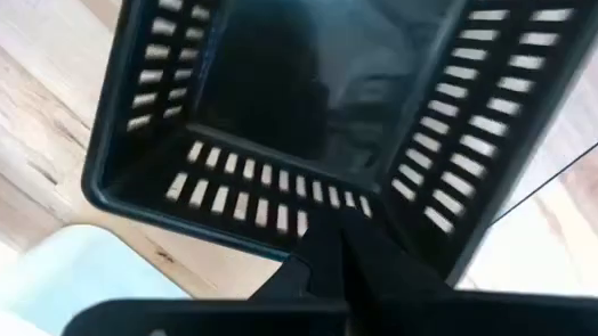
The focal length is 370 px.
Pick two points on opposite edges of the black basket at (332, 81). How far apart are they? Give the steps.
Actual size ≈ 13.6 cm
Edges: (97, 116), (550, 116)
Apparent size = 550 − 97 = 453 px
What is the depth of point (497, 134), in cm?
13.2
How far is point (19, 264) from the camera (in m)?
0.16
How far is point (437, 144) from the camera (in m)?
0.17
